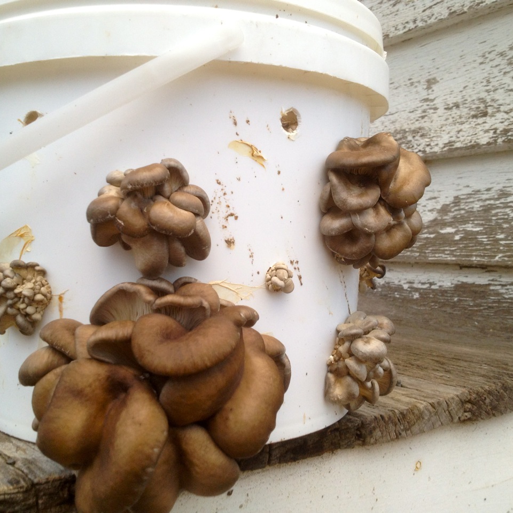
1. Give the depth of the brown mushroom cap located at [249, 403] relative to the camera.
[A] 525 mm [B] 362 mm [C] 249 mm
[B] 362 mm
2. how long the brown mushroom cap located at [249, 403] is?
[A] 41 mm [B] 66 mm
[B] 66 mm
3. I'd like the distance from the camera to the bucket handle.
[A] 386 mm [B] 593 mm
[A] 386 mm
